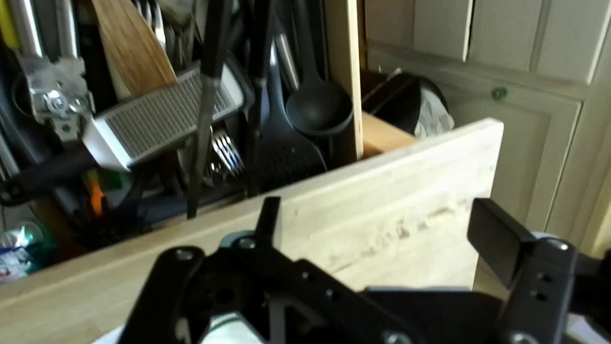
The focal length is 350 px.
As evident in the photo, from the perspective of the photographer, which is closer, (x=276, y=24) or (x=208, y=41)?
(x=208, y=41)

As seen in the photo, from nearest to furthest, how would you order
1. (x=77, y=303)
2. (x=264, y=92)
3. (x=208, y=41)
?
(x=77, y=303)
(x=208, y=41)
(x=264, y=92)

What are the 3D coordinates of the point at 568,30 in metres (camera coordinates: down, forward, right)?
(-0.296, 0.728, 0.540)

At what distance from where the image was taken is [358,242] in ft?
1.29

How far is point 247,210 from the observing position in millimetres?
324

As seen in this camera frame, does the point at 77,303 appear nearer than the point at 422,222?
Yes

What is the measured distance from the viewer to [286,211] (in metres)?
0.33

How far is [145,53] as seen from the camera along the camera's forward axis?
0.34m

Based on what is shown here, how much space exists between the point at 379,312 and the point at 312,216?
0.27 meters

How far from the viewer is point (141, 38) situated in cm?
33.7

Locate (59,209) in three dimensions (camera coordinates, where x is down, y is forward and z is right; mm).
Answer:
(41, 387, -274)

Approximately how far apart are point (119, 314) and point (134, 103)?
204mm

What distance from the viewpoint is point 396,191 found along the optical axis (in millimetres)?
385

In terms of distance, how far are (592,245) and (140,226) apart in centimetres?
87.7

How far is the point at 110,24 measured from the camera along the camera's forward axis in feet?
1.08

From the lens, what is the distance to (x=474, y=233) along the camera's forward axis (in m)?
0.15

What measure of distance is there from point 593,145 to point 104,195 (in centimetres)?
87.8

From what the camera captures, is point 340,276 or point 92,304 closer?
point 92,304

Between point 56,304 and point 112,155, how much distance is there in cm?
15.2

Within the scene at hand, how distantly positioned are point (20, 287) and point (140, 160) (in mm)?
157

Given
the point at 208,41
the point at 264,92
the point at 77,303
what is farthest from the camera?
the point at 264,92

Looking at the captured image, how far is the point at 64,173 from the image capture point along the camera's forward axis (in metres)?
0.35

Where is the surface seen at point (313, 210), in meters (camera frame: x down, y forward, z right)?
(0.037, 0.343, 0.005)
